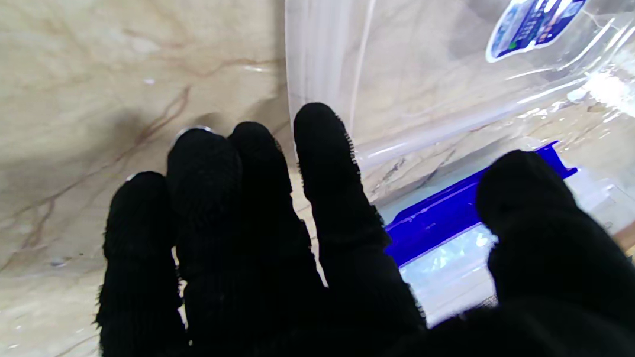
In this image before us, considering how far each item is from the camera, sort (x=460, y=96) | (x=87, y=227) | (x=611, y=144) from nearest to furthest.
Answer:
1. (x=87, y=227)
2. (x=460, y=96)
3. (x=611, y=144)

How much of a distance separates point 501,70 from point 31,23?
20.2cm

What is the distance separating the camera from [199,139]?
0.293 ft

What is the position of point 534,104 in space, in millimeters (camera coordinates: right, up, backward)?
(157, 54, -241)

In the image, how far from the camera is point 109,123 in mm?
94

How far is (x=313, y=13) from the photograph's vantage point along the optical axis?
99 mm

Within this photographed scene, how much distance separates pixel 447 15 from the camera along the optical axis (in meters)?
0.128

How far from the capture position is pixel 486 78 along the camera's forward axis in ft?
0.589

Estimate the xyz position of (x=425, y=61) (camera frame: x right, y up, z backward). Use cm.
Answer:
(4.7, 5.2, -14.3)

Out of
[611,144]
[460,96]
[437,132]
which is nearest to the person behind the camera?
[460,96]

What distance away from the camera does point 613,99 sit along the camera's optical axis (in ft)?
1.054

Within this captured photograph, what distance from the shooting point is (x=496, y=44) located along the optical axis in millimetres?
159

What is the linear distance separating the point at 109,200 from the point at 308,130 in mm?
81

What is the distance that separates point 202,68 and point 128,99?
24 millimetres

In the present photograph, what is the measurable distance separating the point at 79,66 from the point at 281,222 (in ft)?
0.228

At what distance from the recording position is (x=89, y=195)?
0.112m

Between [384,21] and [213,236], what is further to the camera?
[384,21]

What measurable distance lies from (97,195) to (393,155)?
15.3cm

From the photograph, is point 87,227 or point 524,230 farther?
point 87,227

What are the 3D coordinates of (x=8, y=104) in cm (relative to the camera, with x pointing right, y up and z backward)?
(-8.0, 1.9, -7.7)

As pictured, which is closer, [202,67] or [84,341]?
[202,67]

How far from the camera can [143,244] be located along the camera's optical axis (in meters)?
0.089

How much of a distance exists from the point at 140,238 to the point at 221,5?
0.224ft
